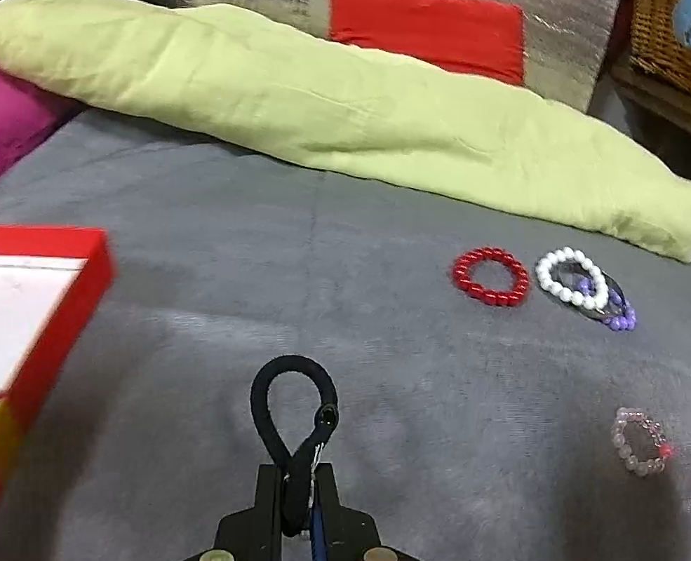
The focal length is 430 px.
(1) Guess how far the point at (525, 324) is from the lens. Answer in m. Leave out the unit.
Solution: 0.258
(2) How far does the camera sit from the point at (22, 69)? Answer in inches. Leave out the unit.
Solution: 11.7
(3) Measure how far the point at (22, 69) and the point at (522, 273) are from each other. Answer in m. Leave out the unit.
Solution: 0.480
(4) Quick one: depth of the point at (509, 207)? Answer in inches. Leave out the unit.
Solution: 15.6
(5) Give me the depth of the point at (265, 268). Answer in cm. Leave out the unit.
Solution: 25.6
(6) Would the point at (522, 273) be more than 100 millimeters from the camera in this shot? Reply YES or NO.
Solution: YES
